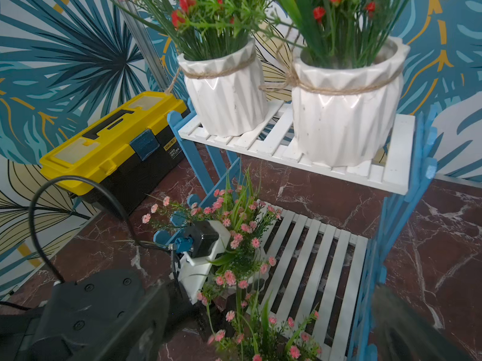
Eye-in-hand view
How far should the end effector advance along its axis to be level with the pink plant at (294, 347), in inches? 2.0 inches
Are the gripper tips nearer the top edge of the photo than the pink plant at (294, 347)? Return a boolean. true
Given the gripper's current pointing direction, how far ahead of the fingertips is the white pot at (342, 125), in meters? 0.096 meters
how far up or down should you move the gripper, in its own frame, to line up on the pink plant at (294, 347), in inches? down: 6.0 inches
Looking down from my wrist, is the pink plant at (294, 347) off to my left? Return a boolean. false
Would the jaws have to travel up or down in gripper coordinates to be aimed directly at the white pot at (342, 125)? up
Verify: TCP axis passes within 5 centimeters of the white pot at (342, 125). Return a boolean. false
